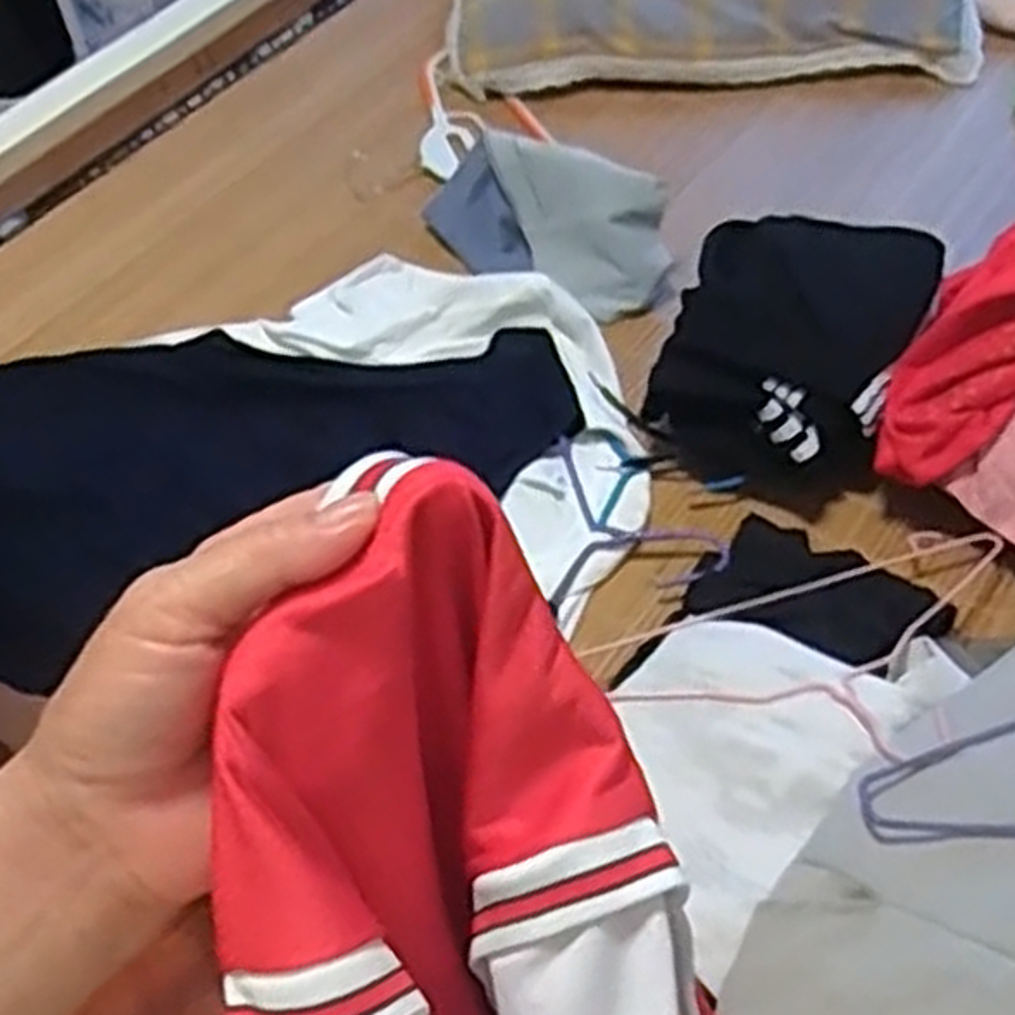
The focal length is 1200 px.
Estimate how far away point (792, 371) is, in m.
0.85
